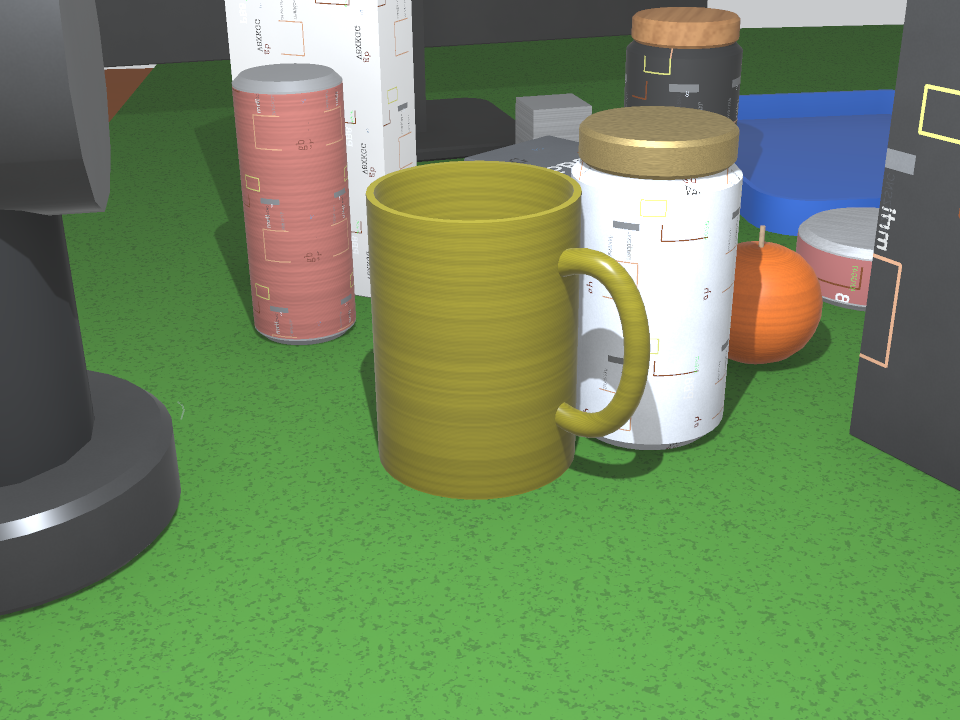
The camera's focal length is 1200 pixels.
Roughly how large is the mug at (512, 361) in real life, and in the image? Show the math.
Actual span ≈ 13.8 cm
Endpoints: (502, 162), (519, 493)
Apparent span = √((519 − 502)² + (493 − 162)²) = 331 px
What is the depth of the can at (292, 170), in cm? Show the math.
Actual span ≈ 13.9 cm
Endpoints: (286, 63), (303, 344)
Apparent span = √((303 − 286)² + (344 − 63)²) = 282 px
Distance from the camera = focal length × actual span / apparent span = 1200 × 13.9 / 282 = 59.1 cm
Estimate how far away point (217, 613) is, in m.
0.41
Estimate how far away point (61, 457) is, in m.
0.43
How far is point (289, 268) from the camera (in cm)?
59.3
